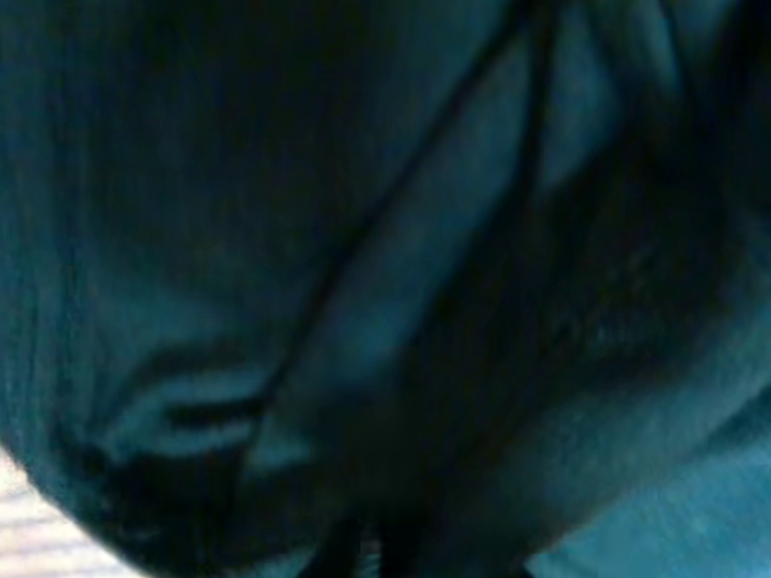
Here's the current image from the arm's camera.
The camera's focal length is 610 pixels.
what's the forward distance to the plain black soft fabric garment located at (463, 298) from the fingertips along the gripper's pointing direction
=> 19 millimetres.
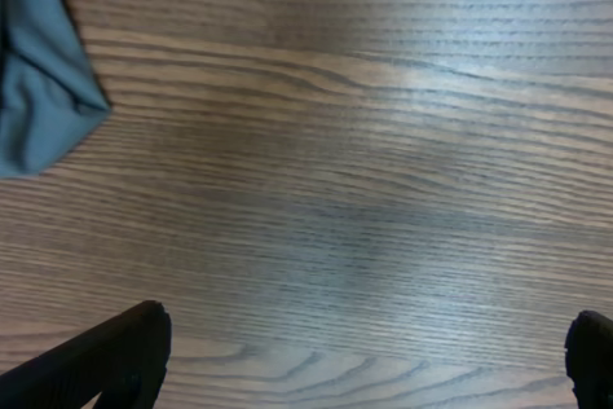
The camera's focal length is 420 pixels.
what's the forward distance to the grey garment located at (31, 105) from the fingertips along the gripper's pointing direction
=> 99 millimetres.
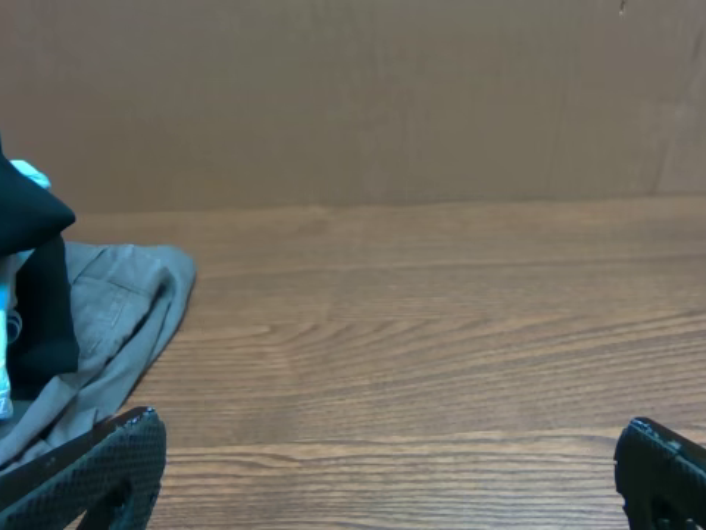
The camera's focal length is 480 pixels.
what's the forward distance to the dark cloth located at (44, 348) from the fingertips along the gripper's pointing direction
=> 161 millimetres.
